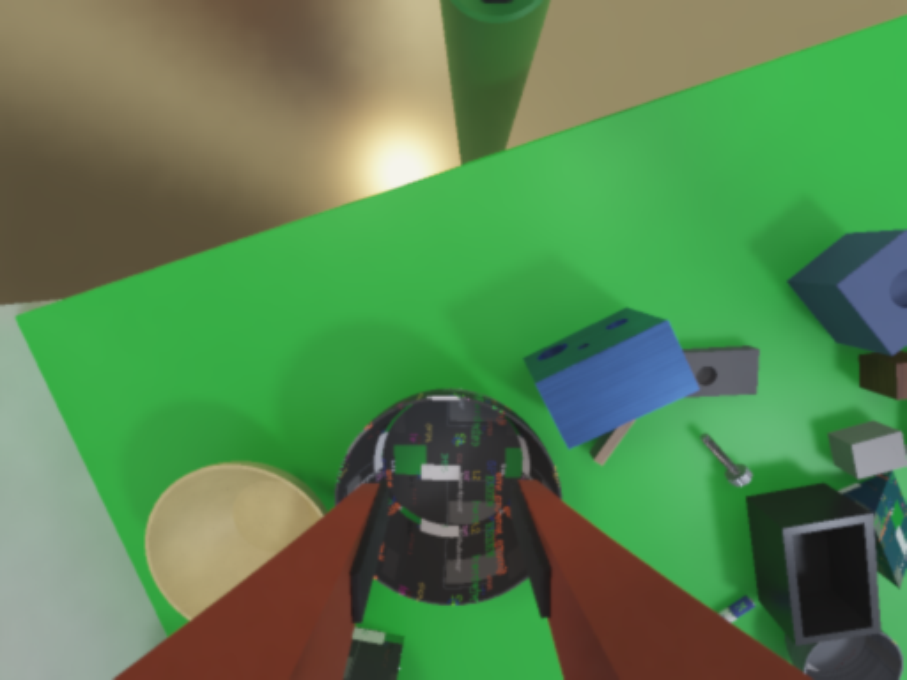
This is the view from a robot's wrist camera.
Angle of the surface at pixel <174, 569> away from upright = 24°
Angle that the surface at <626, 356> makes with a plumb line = 90°
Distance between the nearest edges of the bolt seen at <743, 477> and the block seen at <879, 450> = 7.2 centimeters
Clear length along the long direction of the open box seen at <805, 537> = 9.4 centimeters
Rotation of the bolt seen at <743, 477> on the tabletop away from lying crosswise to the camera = 47°
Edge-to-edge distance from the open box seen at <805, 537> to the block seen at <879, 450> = 1.7 centimeters
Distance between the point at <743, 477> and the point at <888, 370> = 13.2 centimeters
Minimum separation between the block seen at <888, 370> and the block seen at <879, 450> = 3.1 centimeters
